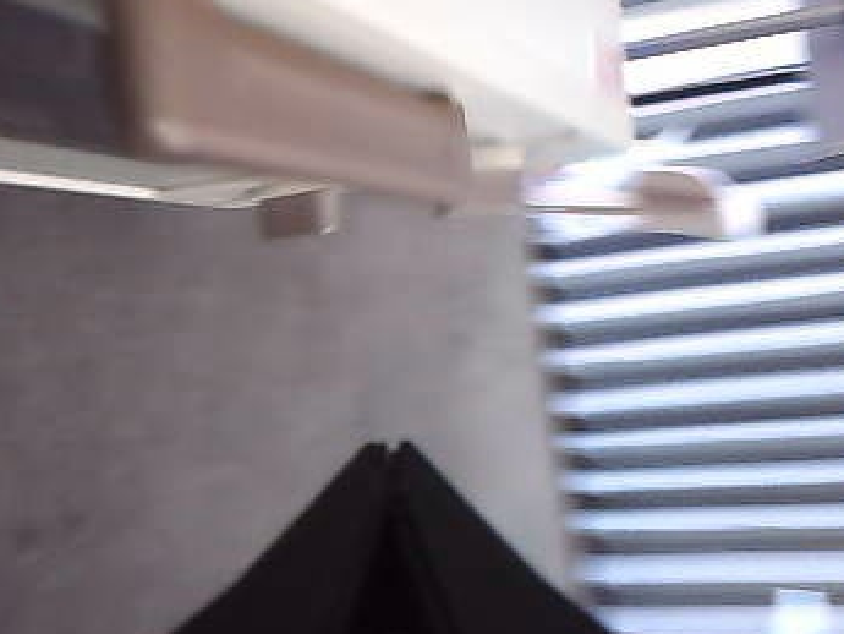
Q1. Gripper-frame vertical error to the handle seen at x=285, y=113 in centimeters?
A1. 2.7 cm up

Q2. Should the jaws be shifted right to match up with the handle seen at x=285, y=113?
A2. no

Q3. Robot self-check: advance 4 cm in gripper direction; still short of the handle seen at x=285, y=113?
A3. yes

